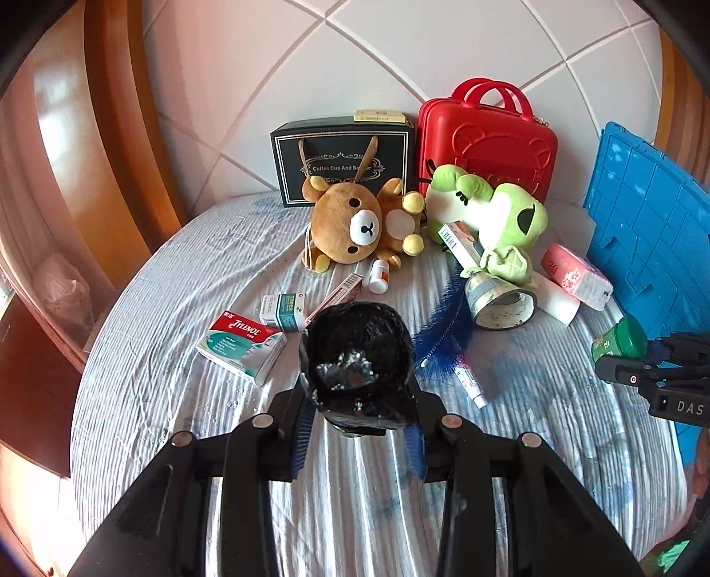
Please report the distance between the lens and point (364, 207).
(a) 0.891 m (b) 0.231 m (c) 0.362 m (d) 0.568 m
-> (c)
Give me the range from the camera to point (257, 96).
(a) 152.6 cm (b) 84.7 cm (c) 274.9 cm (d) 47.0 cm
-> (d)
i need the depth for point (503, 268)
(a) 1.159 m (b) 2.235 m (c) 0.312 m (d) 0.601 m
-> (c)
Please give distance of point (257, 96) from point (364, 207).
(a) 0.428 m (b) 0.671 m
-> (a)
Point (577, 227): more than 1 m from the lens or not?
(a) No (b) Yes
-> (a)
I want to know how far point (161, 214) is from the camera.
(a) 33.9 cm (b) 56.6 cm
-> (b)
